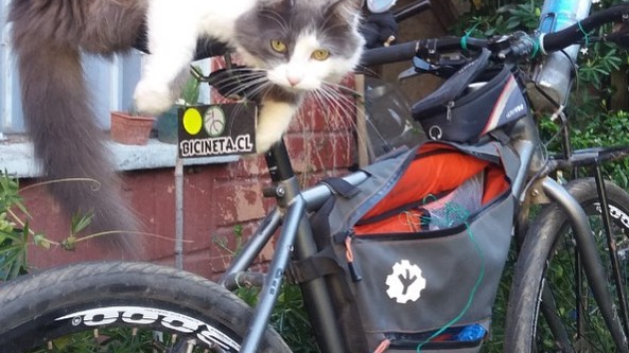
Q: depth from camera for the water bottle seen at 553,20
A: approximately 6.9 ft
Q: Could you work out the distance between point 390,209 and the water bottle seen at 553,20?
A: approximately 1.8 ft
Q: What distance is the brake lever seen at 433,67 from the camera at?
A: approximately 6.4 ft
Q: I want to know how far the seat tube is from the camera.
A: approximately 5.5 ft
Q: What depth does the camera see point 390,209 at?
A: approximately 5.7 ft
Q: how far away is point 462,224 from the camera in this shot
A: approximately 5.7 ft
Q: For this image, is point 248,87 less than 3.1 ft away from the camera?
A: no
